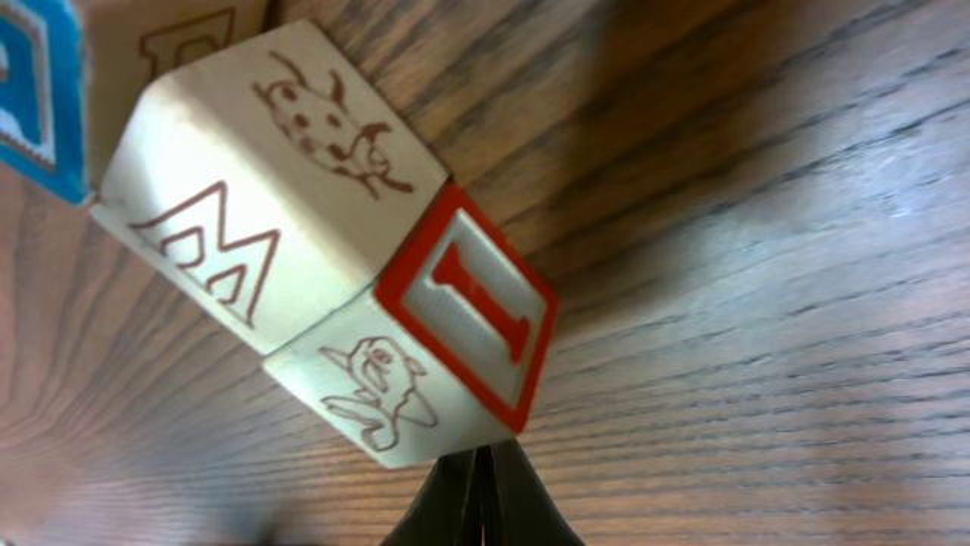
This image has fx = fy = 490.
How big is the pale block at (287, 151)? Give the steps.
True size: about 3.9 cm
Edges: (179, 284), (354, 70)
Apparent size = sqrt((354 - 179)^2 + (284 - 70)^2) = 276 px
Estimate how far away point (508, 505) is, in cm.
6.3
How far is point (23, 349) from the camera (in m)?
0.174
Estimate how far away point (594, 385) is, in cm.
10.0
